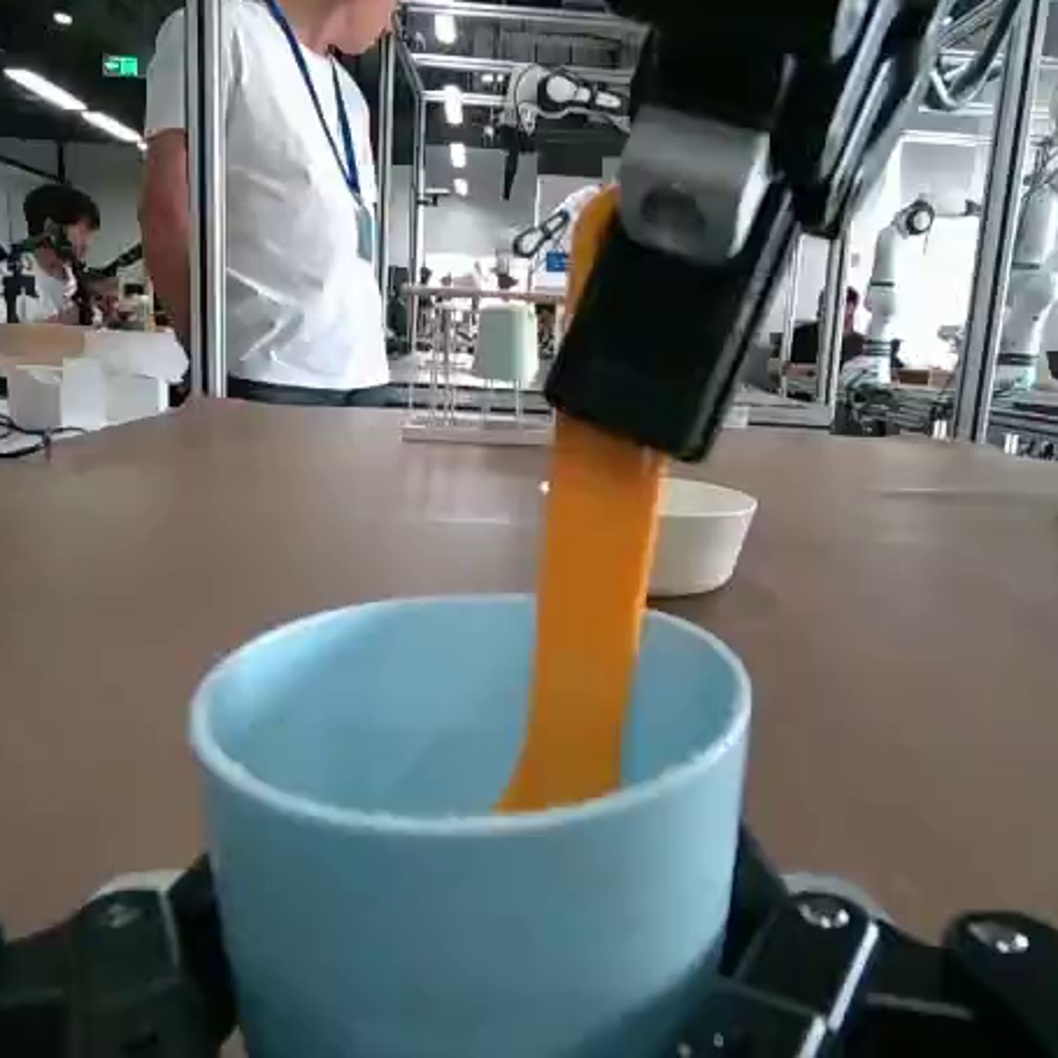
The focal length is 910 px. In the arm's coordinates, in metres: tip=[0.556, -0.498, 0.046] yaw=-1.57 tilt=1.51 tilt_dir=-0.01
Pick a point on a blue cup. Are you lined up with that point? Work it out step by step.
Blue cup: pixel (466, 917)
Going straight down, the gripper lands at: (502, 805)
Error right in the image ≈ 0.000 m
Error up in the image ≈ -0.067 m
Image right, in the arm's axes = (cos(yaw), sin(yaw)) = (cos(-1.57), sin(-1.57)) = (0.001, -1.000)
Image up, in the arm's axes = (-sin(yaw), cos(yaw)) = (1.000, 0.001)
Move = error right × image right + error up × image up = 0.000 × (0.001, -1.000) + (-0.067) × (1.000, 0.001) = (-0.067, 0.000) m
New position = tip + move = (0.556, -0.498) + (-0.067, 0.000) = (0.489, -0.498) m
Distance to move = √((-0.067)² + 0.000²) = 0.067 m
Lined up (within 0.02 m)? 0.067 ≥ 0.02, so no
